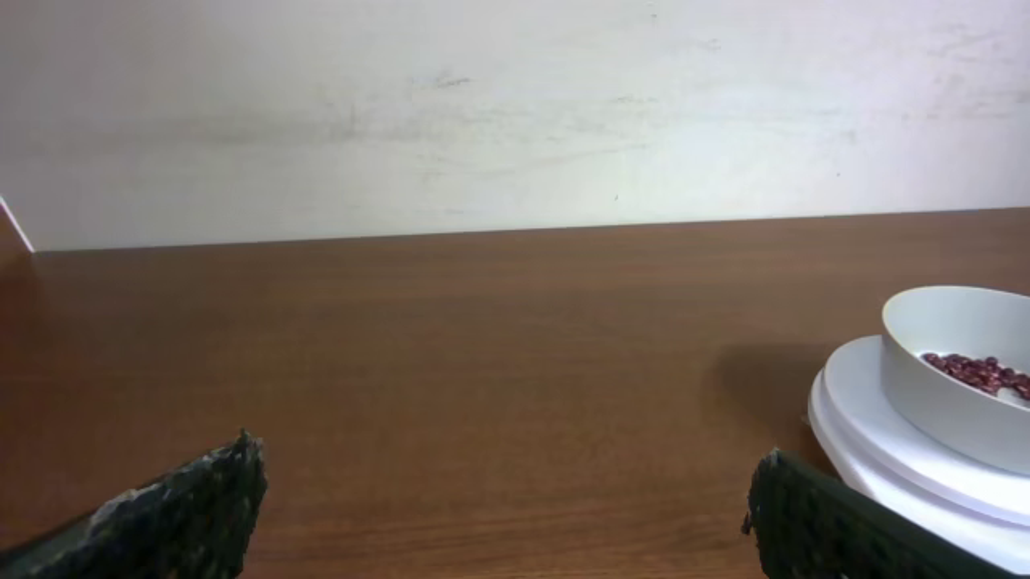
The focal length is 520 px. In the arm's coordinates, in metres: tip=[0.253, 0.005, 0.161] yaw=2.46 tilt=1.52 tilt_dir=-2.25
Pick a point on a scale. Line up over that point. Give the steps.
Scale: at (876, 443)
Going straight down, the gripper lands: below the image
Gap right in the image ≈ 0.184 m
Gap up in the image ≈ 0.134 m
Image right, in the arm's axes = (cos(yaw), sin(yaw)) = (cos(2.46), sin(2.46)) = (-0.777, 0.630)
Image up, in the arm's axes = (-sin(yaw), cos(yaw)) = (-0.630, -0.777)
Move = gap right · image right + gap up · image up = 0.184 · (-0.777, 0.630) + 0.134 · (-0.630, -0.777) = (-0.227, 0.012) m
New position = tip + move = (0.253, 0.005) + (-0.227, 0.012) = (0.026, 0.017) m
Length of the move = √((-0.227)² + 0.012²) = 0.227 m
Lined up already (within 0.02 m)? 0.227 ≥ 0.02, so no
